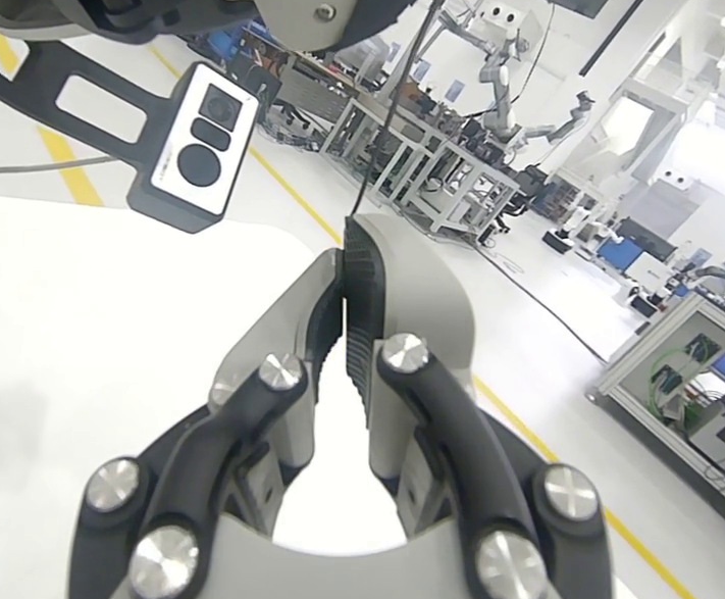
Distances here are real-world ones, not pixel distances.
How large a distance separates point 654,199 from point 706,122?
111.2 cm

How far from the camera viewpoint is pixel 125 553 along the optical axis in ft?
0.214

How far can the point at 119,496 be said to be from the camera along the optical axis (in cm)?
6.9

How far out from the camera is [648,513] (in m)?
2.307

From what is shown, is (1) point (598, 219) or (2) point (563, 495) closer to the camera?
(2) point (563, 495)

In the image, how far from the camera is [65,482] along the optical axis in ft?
0.908

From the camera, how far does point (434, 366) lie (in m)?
0.087

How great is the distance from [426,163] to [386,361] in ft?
14.055

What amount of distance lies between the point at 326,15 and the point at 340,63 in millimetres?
4578

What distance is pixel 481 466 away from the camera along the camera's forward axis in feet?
0.240

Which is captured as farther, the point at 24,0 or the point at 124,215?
the point at 124,215

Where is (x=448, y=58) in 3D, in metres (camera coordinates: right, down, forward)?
(0.915, -2.608, 4.632)

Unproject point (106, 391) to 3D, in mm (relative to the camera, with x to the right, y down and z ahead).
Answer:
(-190, 65, 337)

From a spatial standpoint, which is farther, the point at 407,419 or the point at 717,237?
the point at 717,237

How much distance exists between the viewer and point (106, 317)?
15.24 inches

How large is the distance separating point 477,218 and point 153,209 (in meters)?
4.673

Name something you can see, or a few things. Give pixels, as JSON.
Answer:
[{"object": "zip tie", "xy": [407, 66]}]

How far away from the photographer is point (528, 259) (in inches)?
211.70
